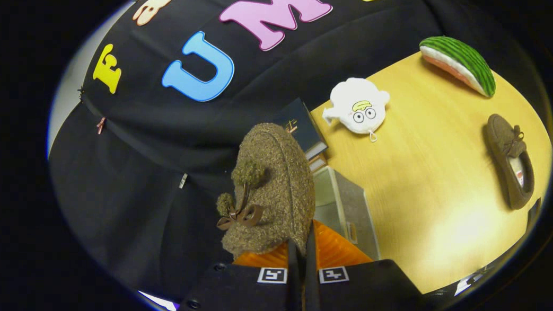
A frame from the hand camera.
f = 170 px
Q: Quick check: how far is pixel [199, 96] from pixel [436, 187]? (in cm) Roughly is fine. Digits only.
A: 93
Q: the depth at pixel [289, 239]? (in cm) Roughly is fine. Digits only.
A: 10
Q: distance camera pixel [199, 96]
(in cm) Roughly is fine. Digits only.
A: 72
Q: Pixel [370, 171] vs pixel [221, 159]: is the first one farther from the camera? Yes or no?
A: no
